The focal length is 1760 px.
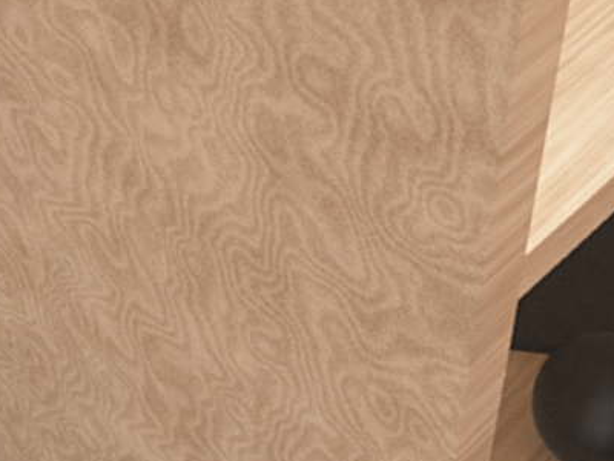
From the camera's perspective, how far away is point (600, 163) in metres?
0.293

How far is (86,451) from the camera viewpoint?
435mm

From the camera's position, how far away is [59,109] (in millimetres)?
338

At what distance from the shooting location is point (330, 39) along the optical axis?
0.262 metres

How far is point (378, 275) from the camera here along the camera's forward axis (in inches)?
11.44
